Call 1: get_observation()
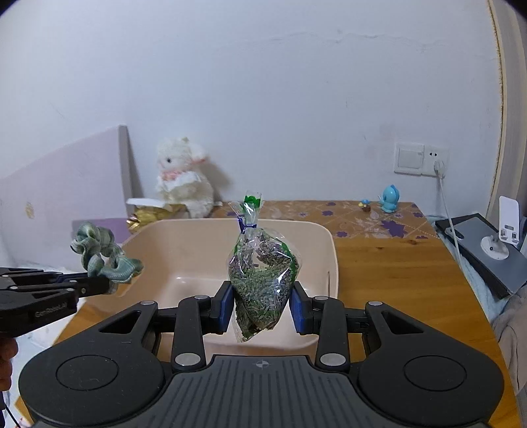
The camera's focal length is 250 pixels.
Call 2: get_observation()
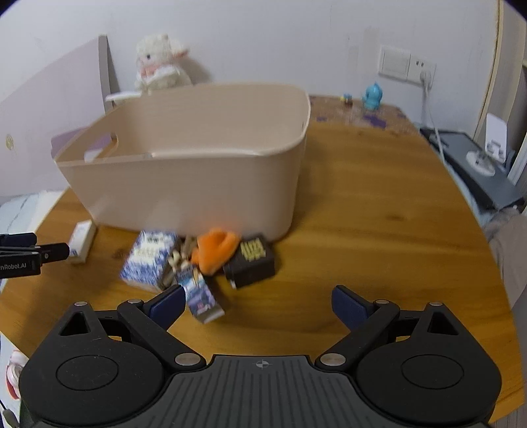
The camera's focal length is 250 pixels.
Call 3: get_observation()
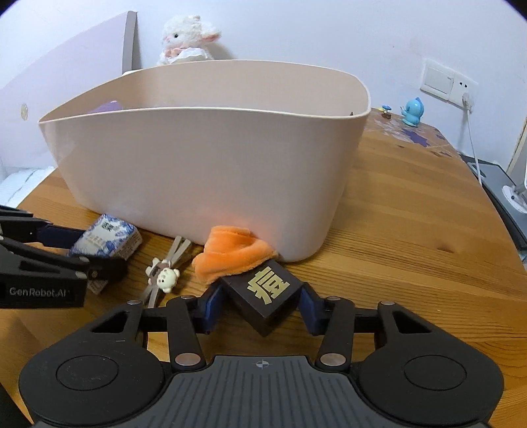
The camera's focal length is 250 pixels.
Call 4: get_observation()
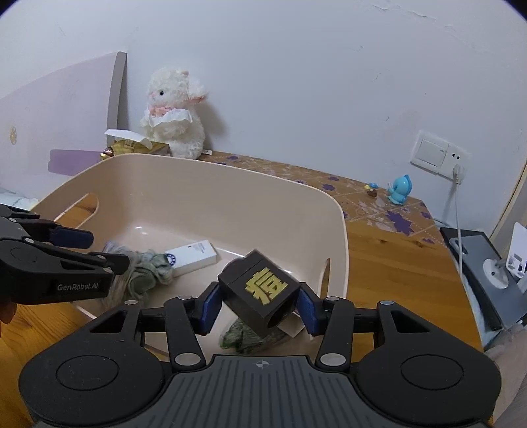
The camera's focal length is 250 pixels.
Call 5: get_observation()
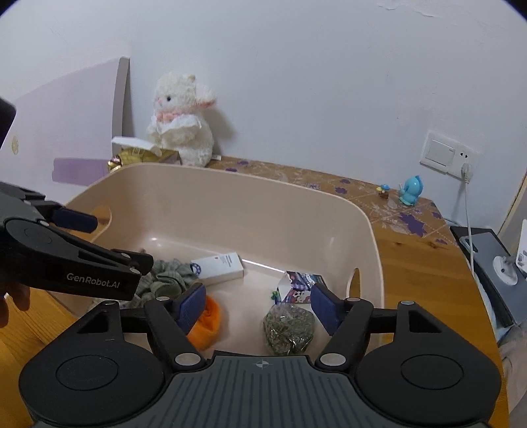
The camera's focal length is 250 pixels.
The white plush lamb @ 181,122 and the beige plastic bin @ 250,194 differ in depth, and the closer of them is the beige plastic bin.
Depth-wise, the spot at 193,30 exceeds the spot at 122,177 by 14.9 cm.
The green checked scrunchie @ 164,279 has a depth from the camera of 23.9 cm.
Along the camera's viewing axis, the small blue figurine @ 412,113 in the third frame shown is 44.0 cm out.
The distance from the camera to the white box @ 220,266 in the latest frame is 28.9 cm.
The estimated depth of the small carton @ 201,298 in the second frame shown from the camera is 19.9 cm.
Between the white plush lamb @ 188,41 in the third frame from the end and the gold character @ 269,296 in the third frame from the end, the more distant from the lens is the white plush lamb.
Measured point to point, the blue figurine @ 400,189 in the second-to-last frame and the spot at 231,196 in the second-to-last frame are 40.2 cm apart.
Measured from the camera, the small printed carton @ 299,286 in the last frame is 25.6 cm away.
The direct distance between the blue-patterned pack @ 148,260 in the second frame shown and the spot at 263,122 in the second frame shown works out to 24.7 cm.
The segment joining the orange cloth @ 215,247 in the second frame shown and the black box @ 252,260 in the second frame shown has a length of 3.4 cm.
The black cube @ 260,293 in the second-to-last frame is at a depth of 12.1 cm.
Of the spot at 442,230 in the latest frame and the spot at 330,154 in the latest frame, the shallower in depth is the spot at 442,230 in the latest frame.
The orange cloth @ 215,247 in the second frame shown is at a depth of 20.7 cm.
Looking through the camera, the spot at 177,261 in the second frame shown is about 23.4 cm away.
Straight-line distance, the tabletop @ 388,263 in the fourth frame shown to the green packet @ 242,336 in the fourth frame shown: 26.3 cm.
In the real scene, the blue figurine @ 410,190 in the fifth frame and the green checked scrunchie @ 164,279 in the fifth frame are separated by 51.4 cm, point to point.
